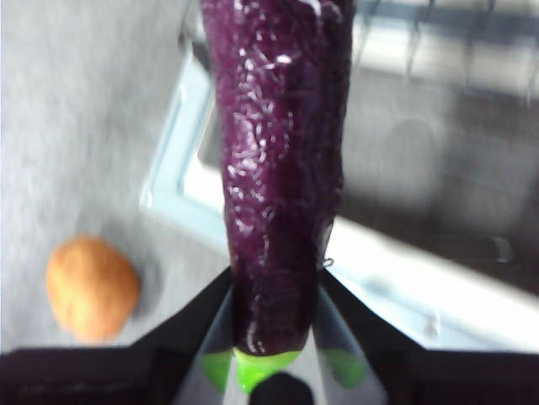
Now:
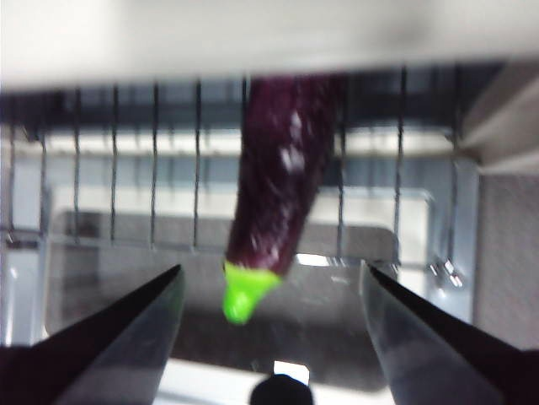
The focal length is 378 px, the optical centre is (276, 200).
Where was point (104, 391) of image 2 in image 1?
on the gripper
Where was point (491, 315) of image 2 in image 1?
out of view
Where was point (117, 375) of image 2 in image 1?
on the gripper
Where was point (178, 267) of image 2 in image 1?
on the gripper
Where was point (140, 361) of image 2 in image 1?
on the gripper
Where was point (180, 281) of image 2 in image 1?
on the gripper
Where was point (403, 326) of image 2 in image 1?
on the gripper
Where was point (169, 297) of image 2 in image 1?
on the gripper
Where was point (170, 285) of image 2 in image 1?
on the gripper
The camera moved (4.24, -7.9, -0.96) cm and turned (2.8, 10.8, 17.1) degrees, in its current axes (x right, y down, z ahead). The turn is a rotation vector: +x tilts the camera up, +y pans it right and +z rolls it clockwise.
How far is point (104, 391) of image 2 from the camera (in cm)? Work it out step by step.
Match in image 1: it moves with the camera, so can't triangulate
Depth by eye ≈ 8.0 cm
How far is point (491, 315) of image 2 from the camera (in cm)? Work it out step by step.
Match in image 1: out of view, so can't triangulate
Depth by eye ≈ 21.5 cm
